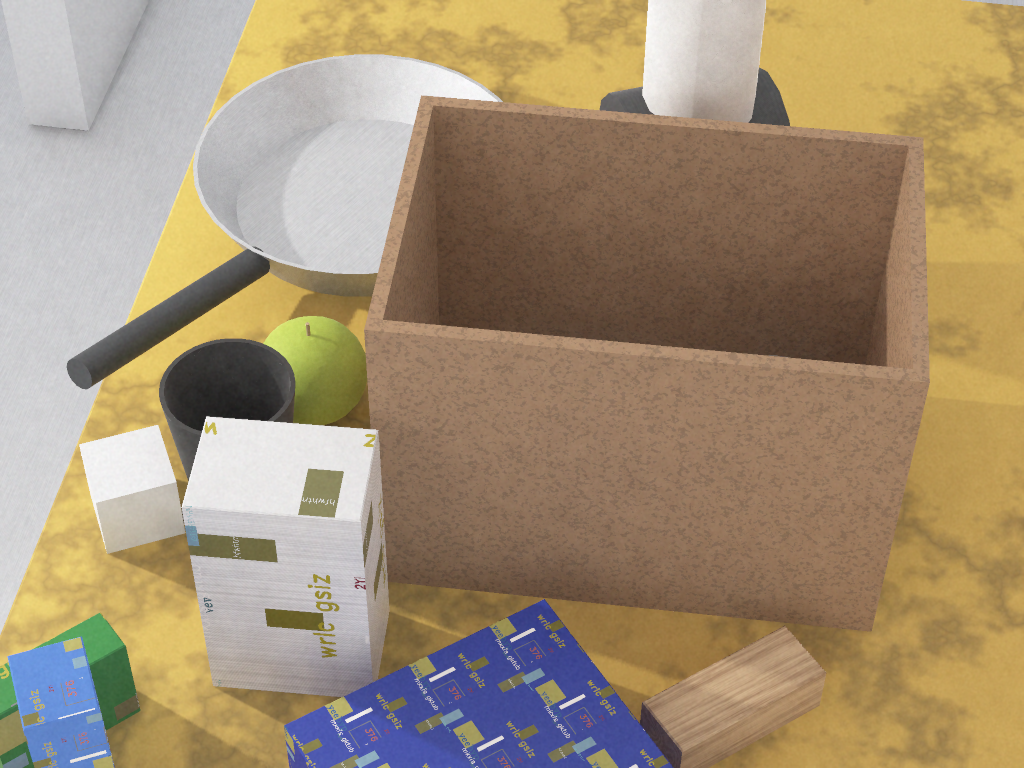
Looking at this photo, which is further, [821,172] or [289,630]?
[821,172]

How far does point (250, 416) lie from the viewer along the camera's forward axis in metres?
1.263

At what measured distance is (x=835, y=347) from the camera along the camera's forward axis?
4.297 feet

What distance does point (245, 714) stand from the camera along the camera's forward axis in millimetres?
1168

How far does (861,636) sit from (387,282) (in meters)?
0.364

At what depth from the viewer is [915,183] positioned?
45.61 inches

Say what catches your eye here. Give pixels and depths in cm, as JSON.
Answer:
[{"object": "pan", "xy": [296, 187], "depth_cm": 147.7}, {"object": "block", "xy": [734, 701], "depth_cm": 113.4}]

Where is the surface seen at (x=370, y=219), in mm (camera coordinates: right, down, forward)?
(-102, -119, 1454)

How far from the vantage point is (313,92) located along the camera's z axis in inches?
59.73

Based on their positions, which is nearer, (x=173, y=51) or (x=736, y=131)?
(x=736, y=131)

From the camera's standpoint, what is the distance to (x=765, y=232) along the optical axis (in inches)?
49.00

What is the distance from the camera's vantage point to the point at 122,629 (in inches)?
47.58

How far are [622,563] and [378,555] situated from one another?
0.151m

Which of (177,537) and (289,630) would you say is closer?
(289,630)

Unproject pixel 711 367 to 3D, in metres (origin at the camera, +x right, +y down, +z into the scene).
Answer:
(0.106, -0.009, 1.063)

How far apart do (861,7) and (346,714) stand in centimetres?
82.0

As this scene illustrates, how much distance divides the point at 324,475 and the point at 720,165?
0.319 metres

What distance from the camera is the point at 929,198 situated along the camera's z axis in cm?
148.0
